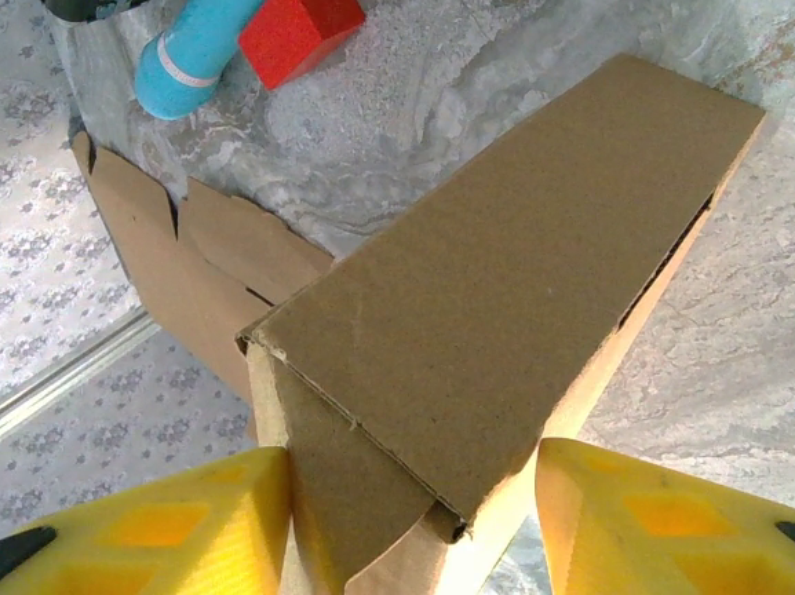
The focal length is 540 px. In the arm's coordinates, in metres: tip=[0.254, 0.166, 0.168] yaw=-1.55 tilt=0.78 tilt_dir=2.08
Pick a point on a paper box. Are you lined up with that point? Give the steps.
Paper box: at (467, 339)
Going straight down, the gripper lands at: (415, 468)
Offset right in the image ≈ -0.006 m, after correcting for the viewing angle (in raw pixels, the point is right of the landing spot)
Offset up in the image ≈ 0.009 m
Image right, in the arm's axes = (cos(yaw), sin(yaw)) = (cos(-1.55), sin(-1.55)) = (0.021, -1.000)
Image up, in the arm's axes = (-sin(yaw), cos(yaw)) = (1.000, 0.021)
Move = offset right · image right + offset up · image up = -0.006 · (0.021, -1.000) + 0.009 · (1.000, 0.021) = (0.009, 0.006) m
New position = tip + move = (0.254, 0.166) + (0.009, 0.006) = (0.263, 0.172) m
Distance to move = √(0.009² + 0.006²) = 0.011 m
Lined up (within 0.02 m)? 0.011 < 0.02, so yes
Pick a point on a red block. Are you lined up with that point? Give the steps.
Red block: at (312, 13)
Going straight down, the gripper lands at: (415, 468)
Offset right in the image ≈ -0.159 m
Offset up in the image ≈ 0.008 m
Image right, in the arm's axes = (cos(yaw), sin(yaw)) = (cos(-1.55), sin(-1.55)) = (0.021, -1.000)
Image up, in the arm's axes = (-sin(yaw), cos(yaw)) = (1.000, 0.021)
Move = offset right · image right + offset up · image up = -0.159 · (0.021, -1.000) + 0.008 · (1.000, 0.021) = (0.005, 0.159) m
New position = tip + move = (0.254, 0.166) + (0.005, 0.159) = (0.259, 0.325) m
Distance to move = √(0.005² + 0.159²) = 0.159 m
Lined up (within 0.02 m)? 0.159 ≥ 0.02, so no
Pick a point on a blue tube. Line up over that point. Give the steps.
Blue tube: at (182, 64)
Going straight down, the gripper lands at: (415, 468)
Offset right in the image ≈ -0.260 m
Offset up in the image ≈ -0.036 m, after correcting for the viewing angle (in raw pixels, the point is above the landing spot)
Image right, in the arm's axes = (cos(yaw), sin(yaw)) = (cos(-1.55), sin(-1.55)) = (0.021, -1.000)
Image up, in the arm's axes = (-sin(yaw), cos(yaw)) = (1.000, 0.021)
Move = offset right · image right + offset up · image up = -0.260 · (0.021, -1.000) + (-0.036) · (1.000, 0.021) = (-0.041, 0.259) m
New position = tip + move = (0.254, 0.166) + (-0.041, 0.259) = (0.213, 0.425) m
Distance to move = √((-0.041)² + 0.259²) = 0.262 m
Lined up to begin with (within 0.02 m)? 0.262 ≥ 0.02, so no
